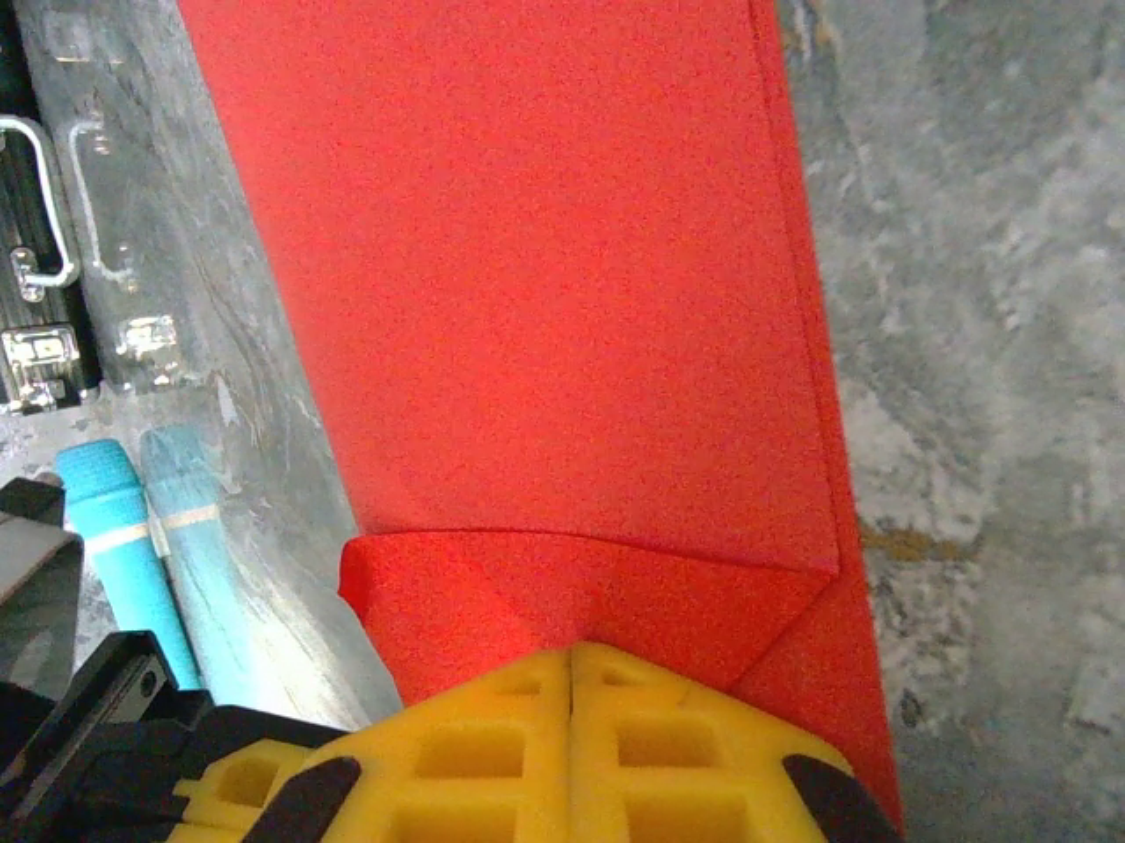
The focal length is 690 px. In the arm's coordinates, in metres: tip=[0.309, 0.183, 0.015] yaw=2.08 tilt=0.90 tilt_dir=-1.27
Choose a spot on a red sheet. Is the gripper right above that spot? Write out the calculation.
Red sheet: at (529, 206)
Going straight down, the gripper lands at: (593, 670)
Offset right in the picture ~ -0.008 m
Offset up in the picture ~ 0.062 m
Picture right, in the arm's axes = (cos(yaw), sin(yaw)) = (cos(2.08), sin(2.08)) = (-0.487, 0.873)
Picture up, in the arm's axes = (-sin(yaw), cos(yaw)) = (-0.873, -0.487)
Move = offset right * picture right + offset up * picture up = -0.008 * (-0.487, 0.873) + 0.062 * (-0.873, -0.487) = (-0.050, -0.037) m
New position = tip + move = (0.309, 0.183) + (-0.050, -0.037) = (0.259, 0.146) m
Distance to move = sqrt((-0.050)**2 + (-0.037)**2) = 0.062 m
Lined up (within 0.02 m)? 0.062 >= 0.02, so no
